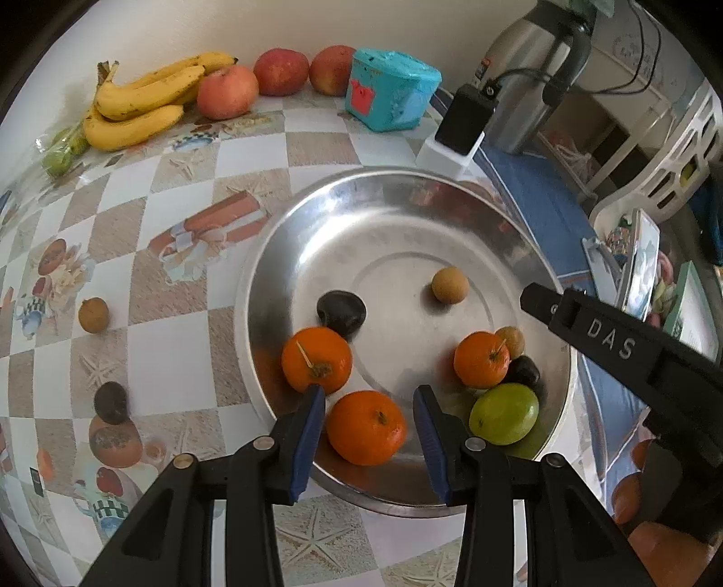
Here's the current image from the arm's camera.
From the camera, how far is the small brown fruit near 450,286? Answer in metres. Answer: About 0.177 metres.
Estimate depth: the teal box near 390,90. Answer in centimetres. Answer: About 20.5 centimetres.
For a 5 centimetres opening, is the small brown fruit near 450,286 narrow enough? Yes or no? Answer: Yes.
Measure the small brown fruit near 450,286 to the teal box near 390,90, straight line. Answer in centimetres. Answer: About 20.8 centimetres.
